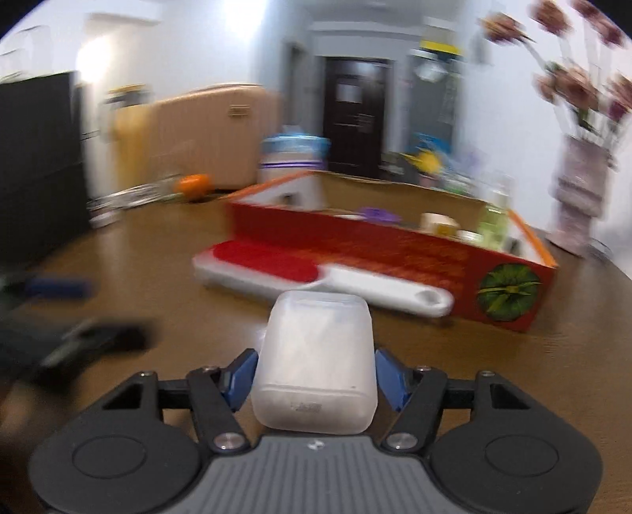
**point <297, 48> further from lens than point <391, 121>
Yes or no?**
No

**Let me know the depth of point <510, 218>. In meters, please. Number only.**
0.33

**Compute the depth of point <396, 460> in camera coordinates. In meters, please. Number only.**
0.05

**Which is more close to camera, point <228, 59> or point <331, 204>?**
point <331, 204>

**How far away from the viewer does point <334, 159> sit (meters)? Number only.**
4.45

**If I drew a straight line from point <334, 159> to point <391, 121>, how long would it be (meters)? Number only.**
1.12

